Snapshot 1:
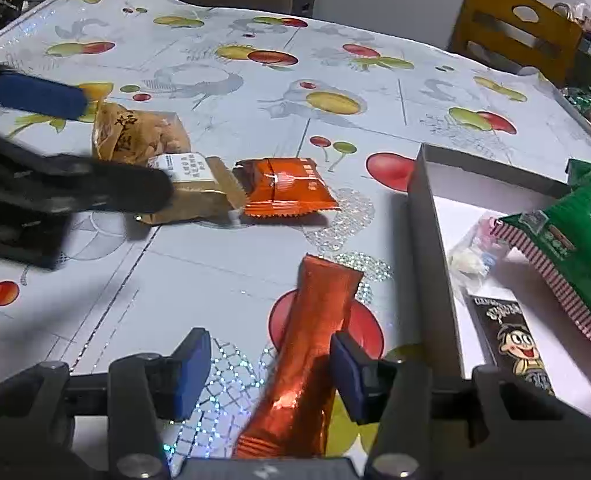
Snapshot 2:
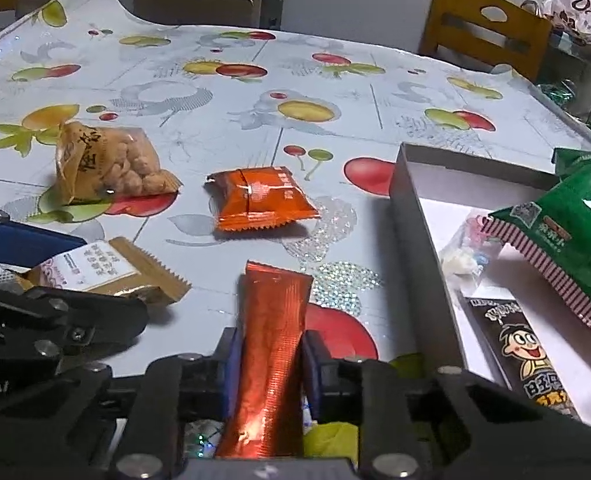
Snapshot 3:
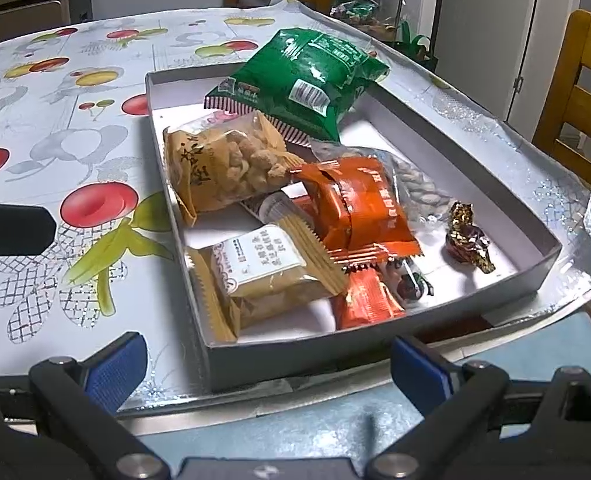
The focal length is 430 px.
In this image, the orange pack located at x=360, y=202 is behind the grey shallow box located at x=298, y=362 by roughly 4.2 centimetres.
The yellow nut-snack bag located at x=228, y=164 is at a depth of 23.2 centimetres.
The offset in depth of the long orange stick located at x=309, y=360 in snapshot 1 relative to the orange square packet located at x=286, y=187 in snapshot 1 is -8.0 centimetres.
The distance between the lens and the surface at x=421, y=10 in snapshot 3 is 158.4 centimetres.
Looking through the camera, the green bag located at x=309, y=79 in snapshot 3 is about 29.6 centimetres away.
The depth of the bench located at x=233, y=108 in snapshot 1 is 37.1 centimetres.
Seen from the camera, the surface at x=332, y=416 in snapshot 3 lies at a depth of 17.0 centimetres.
